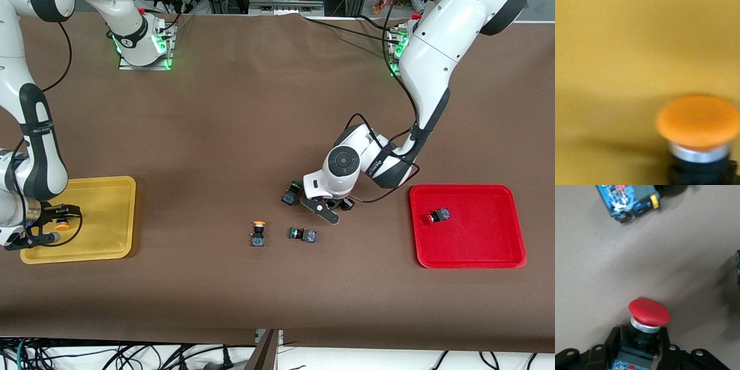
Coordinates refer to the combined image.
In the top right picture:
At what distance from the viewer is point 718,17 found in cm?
17.3

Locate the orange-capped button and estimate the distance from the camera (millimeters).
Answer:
(700, 173), 177 millimeters

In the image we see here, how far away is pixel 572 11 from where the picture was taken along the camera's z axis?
0.173 metres

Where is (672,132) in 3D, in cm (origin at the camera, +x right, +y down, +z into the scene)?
(1.2, 1.8, 17.3)

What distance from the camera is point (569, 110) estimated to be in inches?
7.58

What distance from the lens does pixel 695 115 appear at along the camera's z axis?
178mm

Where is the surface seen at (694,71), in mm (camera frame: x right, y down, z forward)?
(23, -11, 184)

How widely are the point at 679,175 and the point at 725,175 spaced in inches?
0.90

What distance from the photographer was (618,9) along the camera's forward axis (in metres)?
0.172

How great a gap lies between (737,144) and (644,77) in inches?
2.45

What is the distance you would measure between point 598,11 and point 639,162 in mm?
84

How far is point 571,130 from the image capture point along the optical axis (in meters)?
0.197

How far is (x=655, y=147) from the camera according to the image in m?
0.201

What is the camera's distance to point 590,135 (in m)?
0.198

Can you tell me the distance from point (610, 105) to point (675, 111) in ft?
0.111
